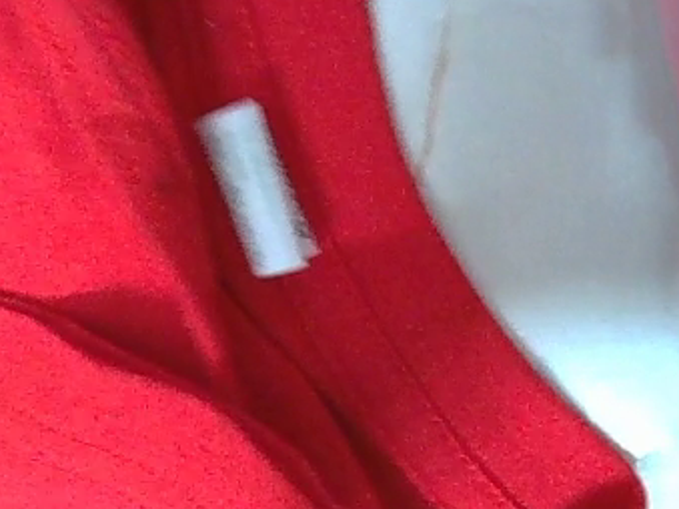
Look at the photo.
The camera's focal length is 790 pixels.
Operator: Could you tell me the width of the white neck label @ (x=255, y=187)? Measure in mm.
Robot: 10 millimeters.
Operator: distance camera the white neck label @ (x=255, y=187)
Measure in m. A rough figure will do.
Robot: 0.12 meters.
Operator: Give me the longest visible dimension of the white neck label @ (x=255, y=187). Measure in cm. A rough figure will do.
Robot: 3 centimeters.
